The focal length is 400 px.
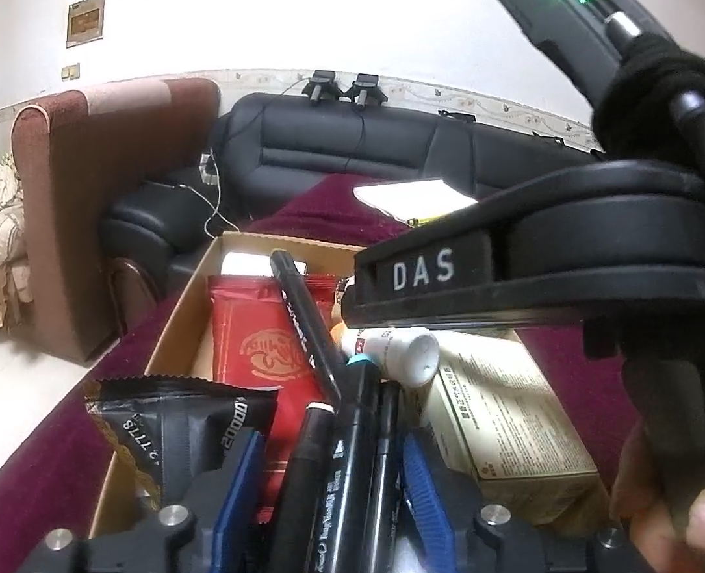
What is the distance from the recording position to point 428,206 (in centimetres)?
57.1

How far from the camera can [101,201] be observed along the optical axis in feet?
3.59

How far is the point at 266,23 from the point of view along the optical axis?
1488mm

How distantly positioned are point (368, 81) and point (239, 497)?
168.2 cm

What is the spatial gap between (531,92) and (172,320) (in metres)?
1.76

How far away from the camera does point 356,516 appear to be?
0.337 feet

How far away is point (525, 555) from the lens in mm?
58

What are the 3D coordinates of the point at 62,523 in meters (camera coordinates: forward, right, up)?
(0.118, -0.130, -0.101)

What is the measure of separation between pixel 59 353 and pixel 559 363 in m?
1.55

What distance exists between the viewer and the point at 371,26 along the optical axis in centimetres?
144.8

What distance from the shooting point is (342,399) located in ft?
0.50

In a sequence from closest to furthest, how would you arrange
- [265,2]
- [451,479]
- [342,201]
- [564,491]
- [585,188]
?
[585,188]
[451,479]
[564,491]
[342,201]
[265,2]

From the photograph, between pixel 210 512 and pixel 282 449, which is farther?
pixel 282 449

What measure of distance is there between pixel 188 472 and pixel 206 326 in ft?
0.49

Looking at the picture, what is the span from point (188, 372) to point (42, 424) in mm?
96

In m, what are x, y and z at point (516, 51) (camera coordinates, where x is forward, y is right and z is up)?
(1.392, 0.700, 1.021)

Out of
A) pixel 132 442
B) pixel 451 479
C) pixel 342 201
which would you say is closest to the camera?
pixel 451 479

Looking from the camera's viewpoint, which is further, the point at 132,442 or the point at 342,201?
the point at 342,201

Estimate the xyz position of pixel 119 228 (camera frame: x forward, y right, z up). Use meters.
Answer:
(1.103, -0.728, 0.203)

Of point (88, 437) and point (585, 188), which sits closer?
point (585, 188)

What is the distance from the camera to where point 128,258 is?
114.7 centimetres

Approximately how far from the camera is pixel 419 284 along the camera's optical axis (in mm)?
80

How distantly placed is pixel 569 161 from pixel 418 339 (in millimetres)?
1588
